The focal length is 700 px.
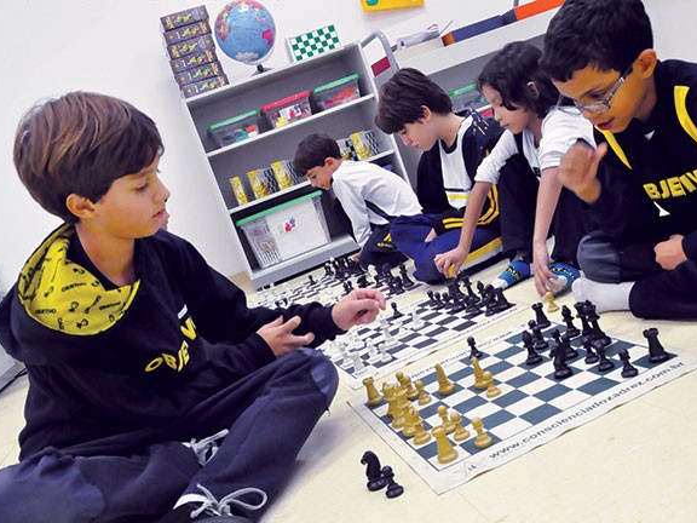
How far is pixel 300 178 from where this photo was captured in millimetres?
3922

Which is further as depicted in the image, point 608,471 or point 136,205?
point 136,205

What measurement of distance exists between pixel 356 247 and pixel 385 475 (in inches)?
108

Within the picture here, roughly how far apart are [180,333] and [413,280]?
137 cm

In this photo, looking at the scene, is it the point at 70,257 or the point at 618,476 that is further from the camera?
the point at 70,257

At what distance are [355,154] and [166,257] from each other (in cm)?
259

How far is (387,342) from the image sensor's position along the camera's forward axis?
184 centimetres

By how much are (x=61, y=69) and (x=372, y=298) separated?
10.8ft

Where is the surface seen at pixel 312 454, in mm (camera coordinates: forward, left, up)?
(1319, 68, -366)

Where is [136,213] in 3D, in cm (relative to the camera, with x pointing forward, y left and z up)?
(121, 37, 8)

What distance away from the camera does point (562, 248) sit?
6.49 ft

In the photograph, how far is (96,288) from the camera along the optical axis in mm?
1191

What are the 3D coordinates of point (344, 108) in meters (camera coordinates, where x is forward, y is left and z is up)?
(3.89, 0.02, 0.86)

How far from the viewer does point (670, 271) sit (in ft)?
4.50

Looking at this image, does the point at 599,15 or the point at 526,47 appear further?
the point at 526,47

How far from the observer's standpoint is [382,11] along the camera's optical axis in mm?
4236

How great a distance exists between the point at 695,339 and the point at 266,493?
0.81 meters

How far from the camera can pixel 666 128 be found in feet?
4.28

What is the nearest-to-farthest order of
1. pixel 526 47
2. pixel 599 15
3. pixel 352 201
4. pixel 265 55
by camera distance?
pixel 599 15, pixel 526 47, pixel 352 201, pixel 265 55

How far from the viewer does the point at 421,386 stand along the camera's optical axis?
1.36m

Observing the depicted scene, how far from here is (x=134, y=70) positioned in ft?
13.3

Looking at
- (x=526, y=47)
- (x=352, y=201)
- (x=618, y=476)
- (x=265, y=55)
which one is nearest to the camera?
(x=618, y=476)

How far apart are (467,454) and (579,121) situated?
3.50ft
